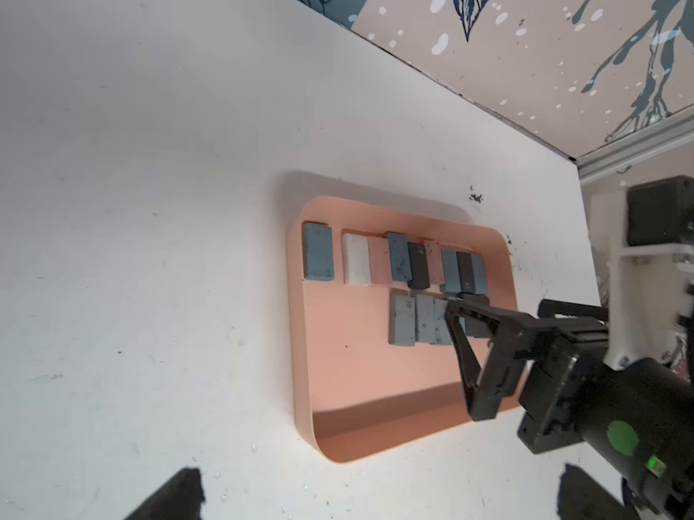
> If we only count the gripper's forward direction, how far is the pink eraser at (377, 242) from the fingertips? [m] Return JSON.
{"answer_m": 0.265}
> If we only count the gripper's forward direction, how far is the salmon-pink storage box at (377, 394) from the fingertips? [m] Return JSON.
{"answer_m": 0.186}
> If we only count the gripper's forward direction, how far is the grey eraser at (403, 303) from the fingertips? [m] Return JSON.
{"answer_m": 0.240}
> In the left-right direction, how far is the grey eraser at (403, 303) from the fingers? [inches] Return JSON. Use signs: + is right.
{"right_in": 1.0}
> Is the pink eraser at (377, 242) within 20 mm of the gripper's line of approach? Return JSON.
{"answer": false}
